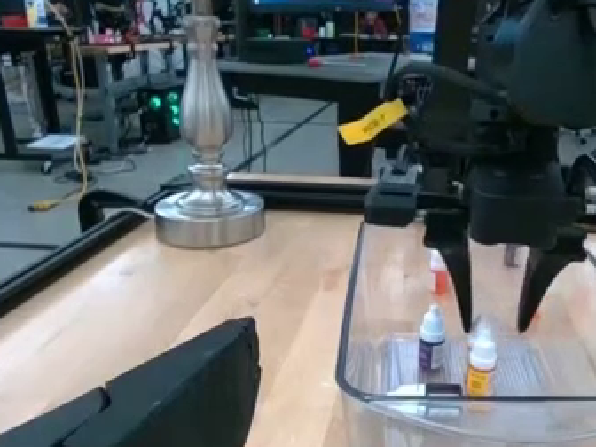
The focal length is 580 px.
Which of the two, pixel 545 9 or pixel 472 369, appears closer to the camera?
pixel 545 9

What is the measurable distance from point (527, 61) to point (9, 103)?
5114 mm

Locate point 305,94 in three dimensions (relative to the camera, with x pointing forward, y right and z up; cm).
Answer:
(122.7, 2.2, 27.0)

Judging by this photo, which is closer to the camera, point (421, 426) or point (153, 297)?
point (421, 426)

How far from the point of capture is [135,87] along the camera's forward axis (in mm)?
4489

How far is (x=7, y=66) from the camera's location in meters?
4.723

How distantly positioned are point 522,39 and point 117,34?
427.8 centimetres

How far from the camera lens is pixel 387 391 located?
387mm

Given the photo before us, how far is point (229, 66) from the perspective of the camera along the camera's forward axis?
1.343 metres

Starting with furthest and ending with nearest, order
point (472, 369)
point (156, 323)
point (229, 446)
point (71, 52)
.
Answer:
1. point (71, 52)
2. point (156, 323)
3. point (472, 369)
4. point (229, 446)

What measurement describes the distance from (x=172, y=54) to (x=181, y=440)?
4.953 m

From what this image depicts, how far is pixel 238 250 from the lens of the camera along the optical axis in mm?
660

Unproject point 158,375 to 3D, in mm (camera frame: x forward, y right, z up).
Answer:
(84, -19, -21)

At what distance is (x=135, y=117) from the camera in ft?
15.677

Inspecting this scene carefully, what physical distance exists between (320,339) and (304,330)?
2.0 cm

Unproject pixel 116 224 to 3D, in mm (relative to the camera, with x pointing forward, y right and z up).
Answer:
(725, -208, -1)

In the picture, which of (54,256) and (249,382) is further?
(54,256)

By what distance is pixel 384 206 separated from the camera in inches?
14.15

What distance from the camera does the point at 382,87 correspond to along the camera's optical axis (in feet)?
3.555

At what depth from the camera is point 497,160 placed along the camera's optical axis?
1.019 ft

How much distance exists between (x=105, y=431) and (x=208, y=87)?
2.059 ft

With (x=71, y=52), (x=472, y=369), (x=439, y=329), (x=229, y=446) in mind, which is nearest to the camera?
(x=229, y=446)

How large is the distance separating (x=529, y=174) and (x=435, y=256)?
0.474 feet
